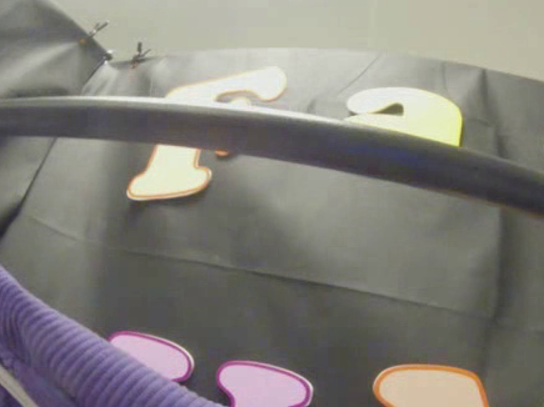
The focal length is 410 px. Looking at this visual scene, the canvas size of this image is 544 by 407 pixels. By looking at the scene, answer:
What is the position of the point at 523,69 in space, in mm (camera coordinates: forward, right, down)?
(794, 601, -416)

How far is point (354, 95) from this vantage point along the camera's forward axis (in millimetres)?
752

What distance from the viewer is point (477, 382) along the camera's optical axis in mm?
355

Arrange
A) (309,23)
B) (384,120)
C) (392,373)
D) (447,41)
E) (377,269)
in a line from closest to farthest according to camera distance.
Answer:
(392,373)
(377,269)
(384,120)
(447,41)
(309,23)

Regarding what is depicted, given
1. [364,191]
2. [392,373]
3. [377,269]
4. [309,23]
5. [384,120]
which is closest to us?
[392,373]

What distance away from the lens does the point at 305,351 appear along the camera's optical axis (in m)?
0.441

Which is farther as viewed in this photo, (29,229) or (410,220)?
(29,229)

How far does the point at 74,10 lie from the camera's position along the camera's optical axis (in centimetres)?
99.2

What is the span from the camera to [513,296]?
0.436 m

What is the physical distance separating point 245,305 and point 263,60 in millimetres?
685

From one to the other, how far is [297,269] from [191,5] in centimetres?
97.1

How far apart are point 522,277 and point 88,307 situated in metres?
0.638

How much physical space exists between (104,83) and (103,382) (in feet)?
3.712

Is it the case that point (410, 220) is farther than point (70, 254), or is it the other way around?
point (70, 254)

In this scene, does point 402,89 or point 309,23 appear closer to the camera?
point 402,89

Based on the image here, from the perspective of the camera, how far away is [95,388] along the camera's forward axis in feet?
0.325

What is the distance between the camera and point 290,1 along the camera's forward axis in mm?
963

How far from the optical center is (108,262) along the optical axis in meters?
0.595

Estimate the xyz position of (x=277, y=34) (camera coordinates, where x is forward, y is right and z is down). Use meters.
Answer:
(1.024, 0.014, -0.543)

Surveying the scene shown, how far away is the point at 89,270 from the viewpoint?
0.595m

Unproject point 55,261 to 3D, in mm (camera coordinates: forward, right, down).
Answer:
(605, -370, 96)

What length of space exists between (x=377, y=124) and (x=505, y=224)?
11.65 inches

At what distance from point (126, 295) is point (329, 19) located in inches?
35.36
